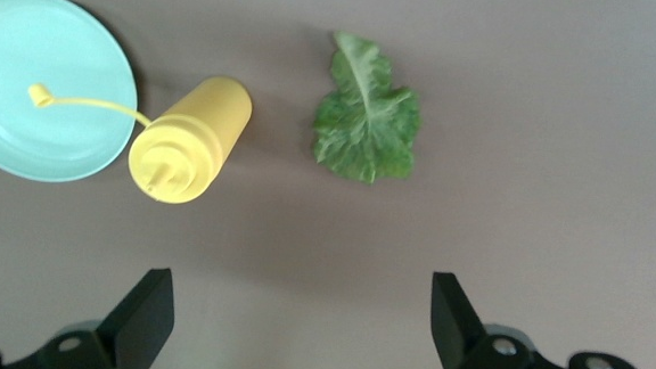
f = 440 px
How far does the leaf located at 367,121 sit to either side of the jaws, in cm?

Right 4.7 centimeters

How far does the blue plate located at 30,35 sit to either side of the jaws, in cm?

Left 29.4 centimeters

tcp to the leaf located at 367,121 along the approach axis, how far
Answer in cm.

About 30.4 centimeters

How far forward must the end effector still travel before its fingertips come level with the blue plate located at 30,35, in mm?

About 294 millimeters

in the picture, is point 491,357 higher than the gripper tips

No

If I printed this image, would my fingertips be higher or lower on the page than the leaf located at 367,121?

Lower

